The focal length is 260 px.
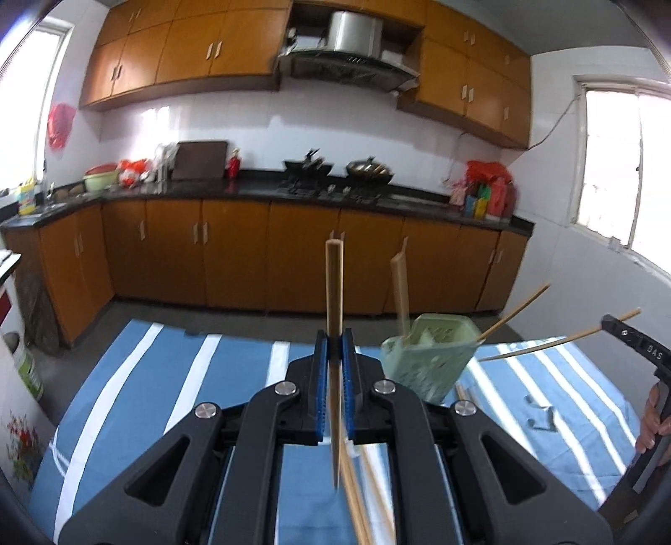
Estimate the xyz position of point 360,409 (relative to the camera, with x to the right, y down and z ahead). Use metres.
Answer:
(0.008, 0.042, 0.070)

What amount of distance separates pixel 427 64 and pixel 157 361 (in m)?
2.00

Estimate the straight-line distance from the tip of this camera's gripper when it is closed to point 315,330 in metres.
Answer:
1.47

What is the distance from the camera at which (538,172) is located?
1.50 meters

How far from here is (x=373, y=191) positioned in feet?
5.38

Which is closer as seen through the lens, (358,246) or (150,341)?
(150,341)

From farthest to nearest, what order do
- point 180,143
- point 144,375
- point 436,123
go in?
point 436,123, point 180,143, point 144,375

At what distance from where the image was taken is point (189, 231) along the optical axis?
127.9cm

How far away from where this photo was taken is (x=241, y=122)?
156.5 centimetres

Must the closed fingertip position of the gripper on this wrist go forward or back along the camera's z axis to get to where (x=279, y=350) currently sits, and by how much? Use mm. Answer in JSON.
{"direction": "forward", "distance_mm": 321}

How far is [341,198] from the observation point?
1.42m

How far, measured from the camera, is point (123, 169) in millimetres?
1367

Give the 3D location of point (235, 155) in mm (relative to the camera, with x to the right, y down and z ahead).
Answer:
(-703, -823, 1602)

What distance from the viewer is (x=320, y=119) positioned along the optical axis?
164.7cm

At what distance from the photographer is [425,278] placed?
1647 mm

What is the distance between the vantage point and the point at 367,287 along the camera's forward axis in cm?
161.1

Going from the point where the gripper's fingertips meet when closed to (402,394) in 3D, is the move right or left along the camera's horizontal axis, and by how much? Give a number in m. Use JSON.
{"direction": "right", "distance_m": 0.021}

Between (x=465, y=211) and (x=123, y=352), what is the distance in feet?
7.14

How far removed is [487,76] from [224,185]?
6.805 ft

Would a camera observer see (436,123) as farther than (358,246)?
Yes

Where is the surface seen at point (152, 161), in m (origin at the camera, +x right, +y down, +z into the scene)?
(-1.363, -0.831, 1.450)

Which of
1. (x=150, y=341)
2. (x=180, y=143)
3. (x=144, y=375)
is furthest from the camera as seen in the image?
(x=180, y=143)

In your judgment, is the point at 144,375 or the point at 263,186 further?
the point at 263,186

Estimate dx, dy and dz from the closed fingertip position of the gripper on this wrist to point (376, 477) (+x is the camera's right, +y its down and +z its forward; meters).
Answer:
(0.052, 0.224, 0.116)

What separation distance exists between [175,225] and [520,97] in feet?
8.93

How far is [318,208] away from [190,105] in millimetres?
1364

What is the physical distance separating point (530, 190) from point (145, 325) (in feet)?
8.10
